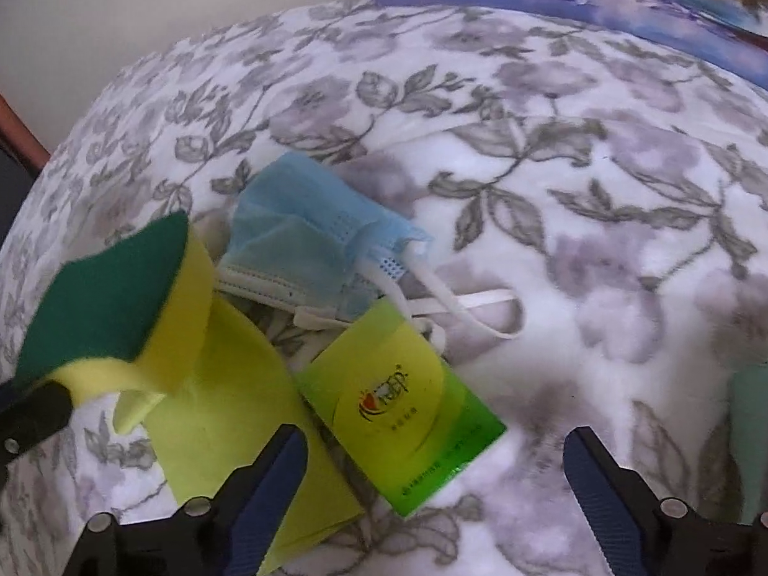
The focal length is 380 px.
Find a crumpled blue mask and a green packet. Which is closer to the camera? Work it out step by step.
Crumpled blue mask: pixel (314, 241), depth ≈ 14.2 cm
Green packet: pixel (407, 415), depth ≈ 11.8 cm
Depths: 11.8 < 14.2
Answer: green packet
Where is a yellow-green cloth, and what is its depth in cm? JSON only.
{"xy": [239, 421], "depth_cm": 14.4}
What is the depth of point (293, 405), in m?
0.144
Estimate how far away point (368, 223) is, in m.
0.139
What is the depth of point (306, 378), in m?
0.131
